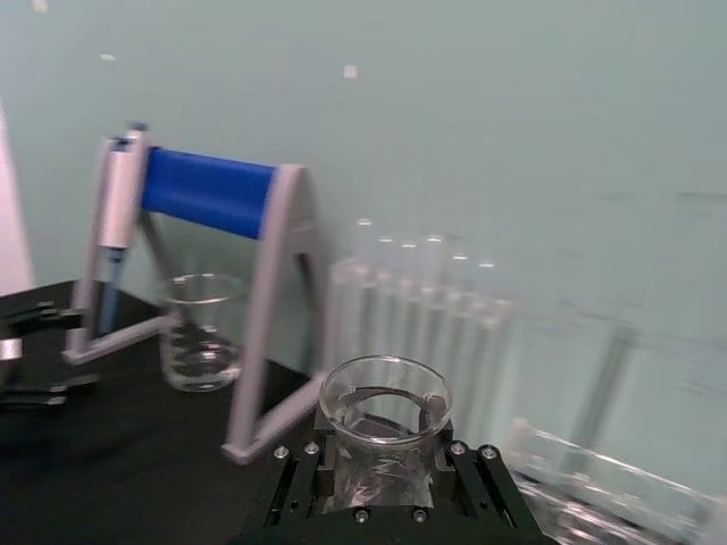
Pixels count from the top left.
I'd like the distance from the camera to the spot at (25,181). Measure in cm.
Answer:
88.6
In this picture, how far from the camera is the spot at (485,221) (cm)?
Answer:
40.0
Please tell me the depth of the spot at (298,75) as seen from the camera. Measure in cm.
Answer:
47.1
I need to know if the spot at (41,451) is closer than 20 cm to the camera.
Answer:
No
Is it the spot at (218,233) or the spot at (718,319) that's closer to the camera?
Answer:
spot at (718,319)
